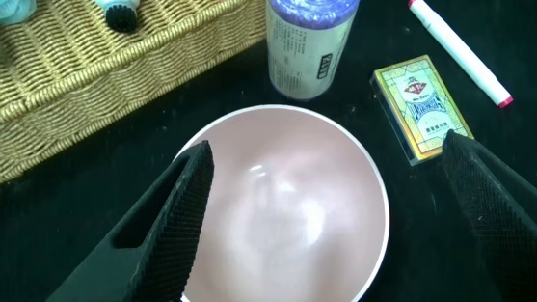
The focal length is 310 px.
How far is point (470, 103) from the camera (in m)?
0.318
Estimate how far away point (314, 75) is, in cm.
26.0
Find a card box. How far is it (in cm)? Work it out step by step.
Location: (422, 107)
Edge pixels: (389, 122), (449, 92)
Apparent size = sqrt((449 - 389)^2 + (122 - 92)^2) = 67 px
Real size: about 6.6 cm
Distance from the camera = focal length * real size / apparent size = 310 * 6.6 / 67 = 30.5 cm
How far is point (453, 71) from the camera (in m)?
0.328
